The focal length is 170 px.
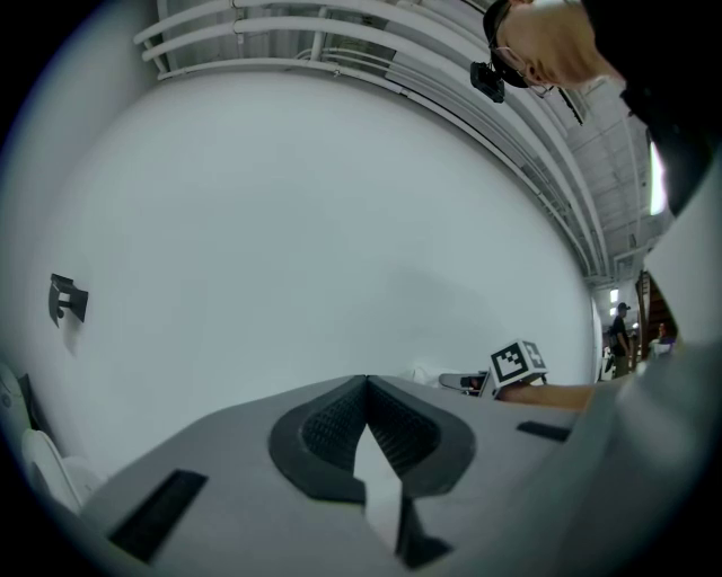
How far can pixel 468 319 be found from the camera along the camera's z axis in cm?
48.2

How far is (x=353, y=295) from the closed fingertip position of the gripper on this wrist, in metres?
0.29

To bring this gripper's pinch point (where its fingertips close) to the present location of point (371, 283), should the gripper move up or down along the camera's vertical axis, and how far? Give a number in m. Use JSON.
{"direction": "up", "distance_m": 0.061}

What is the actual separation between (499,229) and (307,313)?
899 mm

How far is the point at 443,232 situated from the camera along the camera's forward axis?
52.9 centimetres

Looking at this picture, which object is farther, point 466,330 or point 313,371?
point 466,330

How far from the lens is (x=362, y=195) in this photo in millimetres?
463

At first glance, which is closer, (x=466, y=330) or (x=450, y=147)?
(x=466, y=330)

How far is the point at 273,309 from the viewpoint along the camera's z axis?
335 millimetres

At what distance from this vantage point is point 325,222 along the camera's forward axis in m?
0.41

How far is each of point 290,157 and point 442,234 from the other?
54.6 centimetres

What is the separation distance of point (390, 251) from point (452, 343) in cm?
31.7

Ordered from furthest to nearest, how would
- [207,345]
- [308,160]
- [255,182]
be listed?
[308,160], [255,182], [207,345]

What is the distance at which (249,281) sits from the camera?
0.33m

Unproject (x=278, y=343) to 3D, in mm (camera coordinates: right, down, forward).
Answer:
(-175, 118, 324)

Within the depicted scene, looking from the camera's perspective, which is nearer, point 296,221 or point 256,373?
point 256,373

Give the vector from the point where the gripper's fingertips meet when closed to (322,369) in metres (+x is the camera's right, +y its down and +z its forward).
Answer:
(-0.093, 0.123, 0.228)

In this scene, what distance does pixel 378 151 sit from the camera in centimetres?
53.3

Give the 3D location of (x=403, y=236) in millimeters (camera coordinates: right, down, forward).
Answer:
(119, -147, 473)

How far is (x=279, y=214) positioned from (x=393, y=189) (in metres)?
0.36

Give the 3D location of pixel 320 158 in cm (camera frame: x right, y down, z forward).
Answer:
(-12.9, -40.5, 45.3)

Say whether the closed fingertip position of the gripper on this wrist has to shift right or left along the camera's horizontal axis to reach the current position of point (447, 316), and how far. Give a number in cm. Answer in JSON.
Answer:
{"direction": "right", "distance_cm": 23.8}

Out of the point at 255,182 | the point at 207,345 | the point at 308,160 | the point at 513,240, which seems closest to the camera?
the point at 207,345

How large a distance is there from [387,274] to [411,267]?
7.8cm

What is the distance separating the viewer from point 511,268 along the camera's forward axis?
62.7 centimetres

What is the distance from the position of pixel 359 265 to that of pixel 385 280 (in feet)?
0.25

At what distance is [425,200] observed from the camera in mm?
540
